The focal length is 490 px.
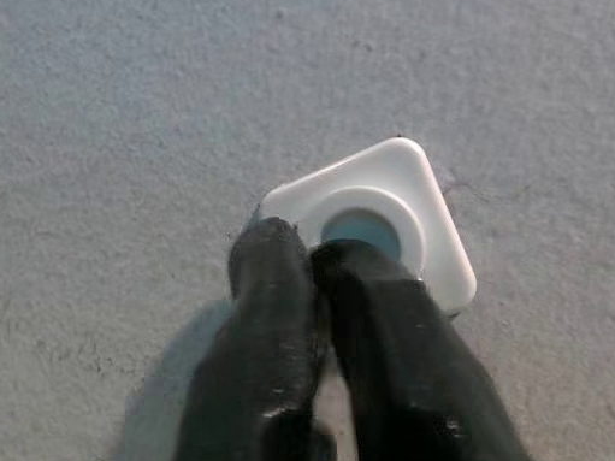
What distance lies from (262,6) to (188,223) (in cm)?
6.3

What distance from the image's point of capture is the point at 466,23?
4.60 inches

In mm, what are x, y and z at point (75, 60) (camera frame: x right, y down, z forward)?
(-72, -53, 147)

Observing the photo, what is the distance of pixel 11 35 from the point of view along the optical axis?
0.501 ft

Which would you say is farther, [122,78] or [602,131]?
[122,78]

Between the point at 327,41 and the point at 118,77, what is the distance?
0.211 feet

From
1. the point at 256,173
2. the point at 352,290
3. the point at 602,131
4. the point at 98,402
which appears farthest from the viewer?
the point at 98,402

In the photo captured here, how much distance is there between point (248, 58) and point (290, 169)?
32 mm

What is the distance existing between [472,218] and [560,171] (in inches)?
0.84

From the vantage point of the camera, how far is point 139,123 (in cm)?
14.2

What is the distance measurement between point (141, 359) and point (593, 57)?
14.4cm

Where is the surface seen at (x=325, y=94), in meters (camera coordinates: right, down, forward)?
(0.004, -0.035, 0.126)

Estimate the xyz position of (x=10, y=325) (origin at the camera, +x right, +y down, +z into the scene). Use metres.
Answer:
(-0.103, 0.033, 0.163)

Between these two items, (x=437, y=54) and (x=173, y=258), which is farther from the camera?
(x=173, y=258)

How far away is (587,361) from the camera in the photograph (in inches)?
4.53

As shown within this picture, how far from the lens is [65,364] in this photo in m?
0.16

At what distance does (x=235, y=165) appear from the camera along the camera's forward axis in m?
0.14

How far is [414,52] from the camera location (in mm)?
120

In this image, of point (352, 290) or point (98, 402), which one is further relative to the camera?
point (98, 402)

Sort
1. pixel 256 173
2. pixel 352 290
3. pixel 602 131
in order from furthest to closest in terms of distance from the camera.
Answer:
pixel 256 173, pixel 602 131, pixel 352 290

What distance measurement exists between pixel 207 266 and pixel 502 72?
0.09 meters

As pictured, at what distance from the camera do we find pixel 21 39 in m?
0.15

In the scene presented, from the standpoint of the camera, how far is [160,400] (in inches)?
5.85
